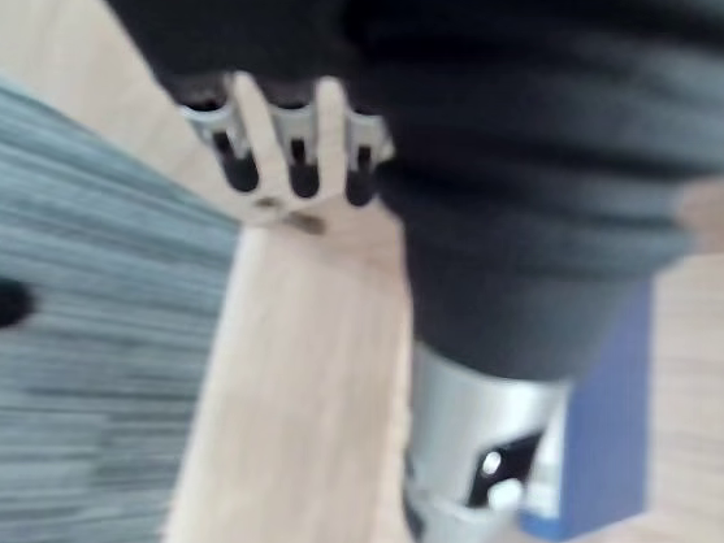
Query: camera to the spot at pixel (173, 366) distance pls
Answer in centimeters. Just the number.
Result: 57.8
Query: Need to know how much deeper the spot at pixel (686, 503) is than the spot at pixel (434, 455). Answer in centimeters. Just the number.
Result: 30.0
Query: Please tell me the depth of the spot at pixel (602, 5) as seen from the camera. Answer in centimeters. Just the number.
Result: 5.2
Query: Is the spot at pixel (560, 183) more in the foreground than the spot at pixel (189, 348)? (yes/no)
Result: Yes.
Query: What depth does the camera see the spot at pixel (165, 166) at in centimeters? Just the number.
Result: 51.0
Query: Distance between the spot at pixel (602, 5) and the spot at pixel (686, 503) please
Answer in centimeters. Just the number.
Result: 54.7
